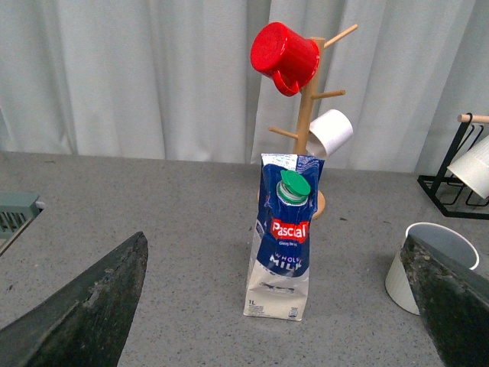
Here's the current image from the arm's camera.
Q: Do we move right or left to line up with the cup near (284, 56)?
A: Right
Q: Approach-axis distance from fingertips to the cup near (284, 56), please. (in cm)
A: 33.7 centimeters
